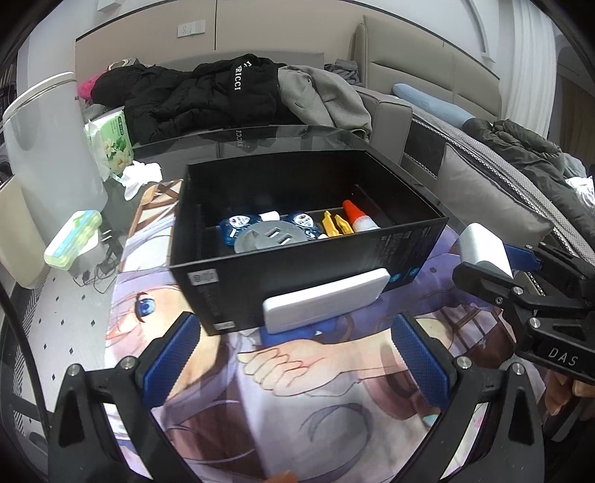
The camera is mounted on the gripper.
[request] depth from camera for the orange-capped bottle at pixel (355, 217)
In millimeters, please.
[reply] around 219 mm
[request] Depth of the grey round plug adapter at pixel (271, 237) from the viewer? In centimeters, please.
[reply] around 18.5 cm
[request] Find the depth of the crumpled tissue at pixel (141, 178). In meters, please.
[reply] around 0.283 m
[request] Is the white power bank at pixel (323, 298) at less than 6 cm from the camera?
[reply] no
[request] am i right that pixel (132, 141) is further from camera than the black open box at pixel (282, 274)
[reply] yes
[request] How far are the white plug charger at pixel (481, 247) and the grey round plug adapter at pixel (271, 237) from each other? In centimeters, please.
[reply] around 16.0 cm
